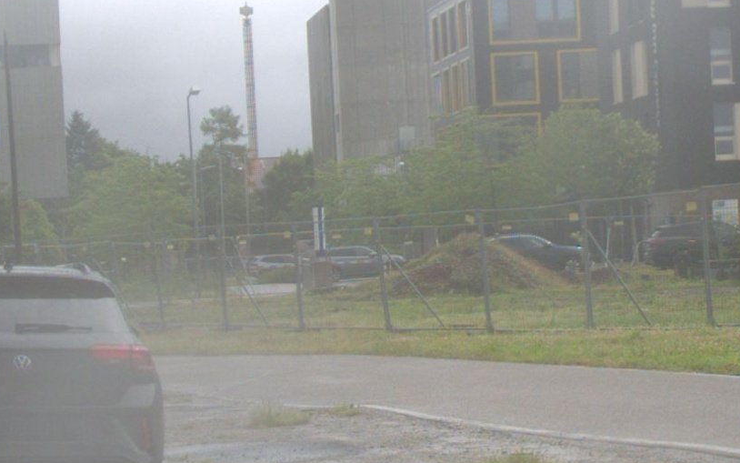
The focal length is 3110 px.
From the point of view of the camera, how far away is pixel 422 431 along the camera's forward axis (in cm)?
2613

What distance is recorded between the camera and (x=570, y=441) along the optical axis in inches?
936

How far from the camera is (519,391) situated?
2956 centimetres

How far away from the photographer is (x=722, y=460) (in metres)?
20.6

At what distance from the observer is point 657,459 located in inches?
831
